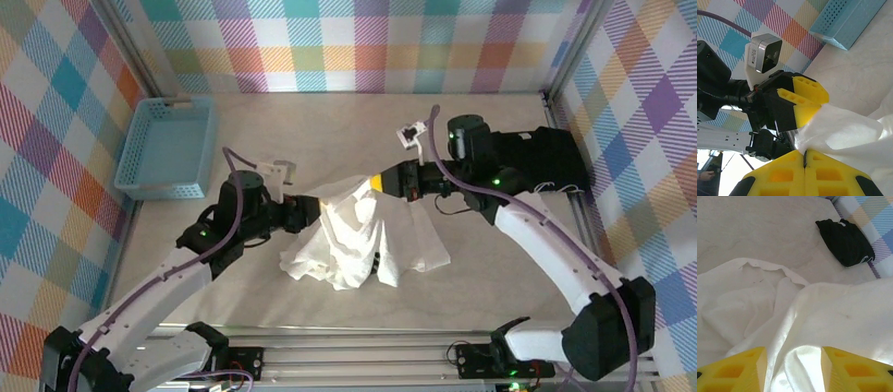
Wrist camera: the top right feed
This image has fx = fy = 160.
Query: Please report the distance between the lens and the spot at pixel 755,12.
Result: Around 60.3 cm.
Query: Tell me which of the spot at pixel 785,166 and the spot at pixel 767,65 sits nearer to the lens.
Result: The spot at pixel 785,166, I think.
Query: nearer the camera? the spot at pixel 774,59 or the spot at pixel 784,174
Result: The spot at pixel 784,174 is closer.
Query: Along the viewing direction, how far away is the spot at pixel 775,57?
Result: About 22.7 cm from the camera.
